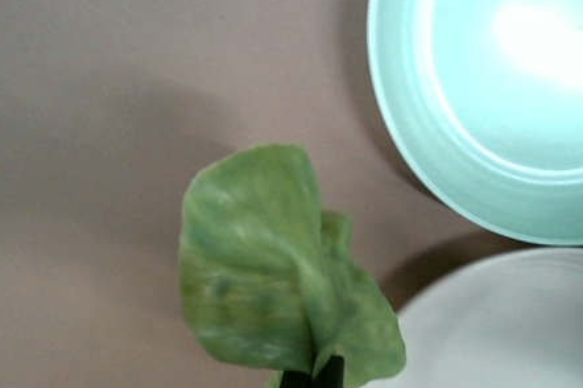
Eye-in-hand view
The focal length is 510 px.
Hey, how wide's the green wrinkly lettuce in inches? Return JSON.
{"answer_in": 2.1}
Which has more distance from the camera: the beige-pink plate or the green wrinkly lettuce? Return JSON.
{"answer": "beige-pink plate"}
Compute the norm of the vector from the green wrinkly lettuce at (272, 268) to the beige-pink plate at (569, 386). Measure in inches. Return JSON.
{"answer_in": 9.0}
